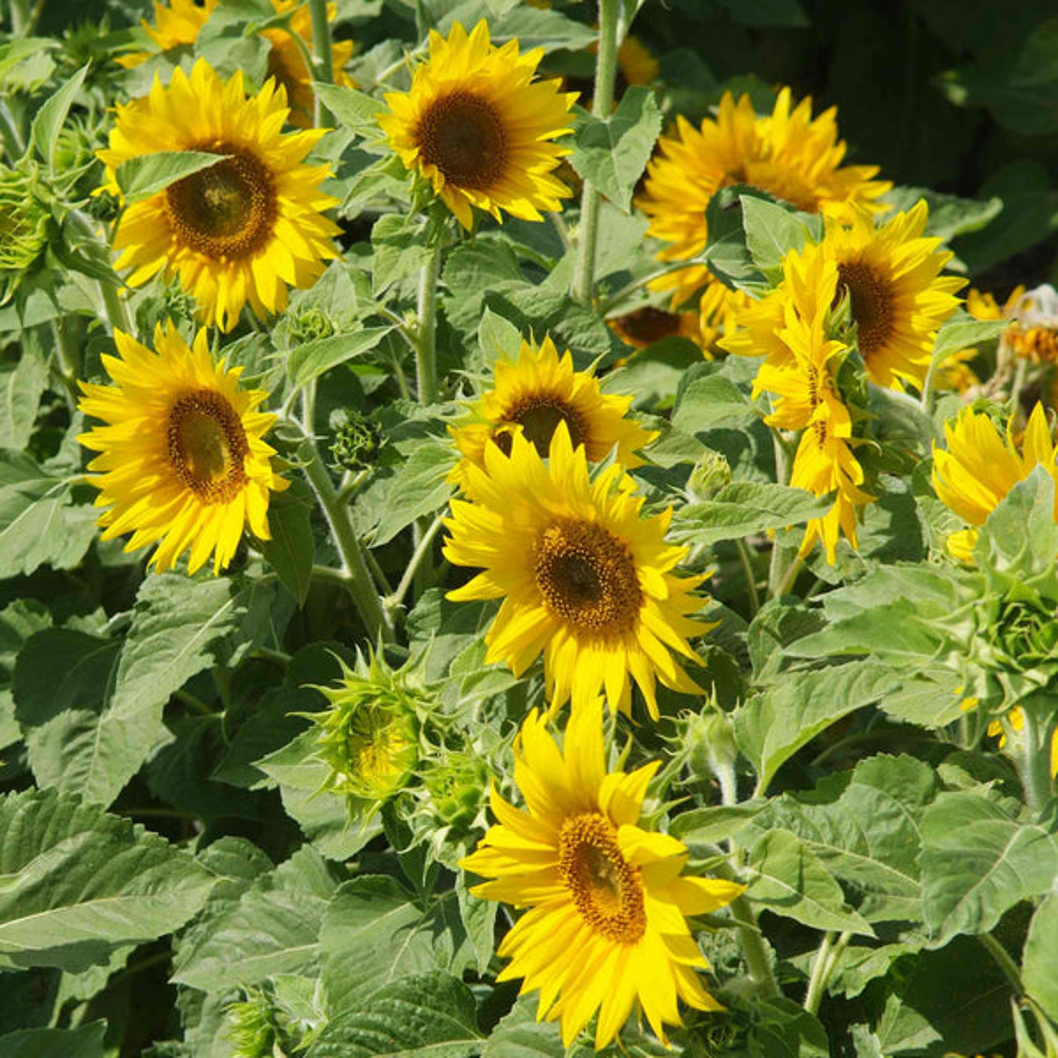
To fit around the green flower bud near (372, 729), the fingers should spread 6cm.
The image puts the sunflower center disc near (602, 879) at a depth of 97cm.
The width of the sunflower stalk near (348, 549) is 1cm.
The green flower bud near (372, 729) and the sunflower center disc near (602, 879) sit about 13cm from each other.
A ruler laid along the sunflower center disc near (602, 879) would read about 6cm.
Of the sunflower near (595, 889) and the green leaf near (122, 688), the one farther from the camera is the green leaf.
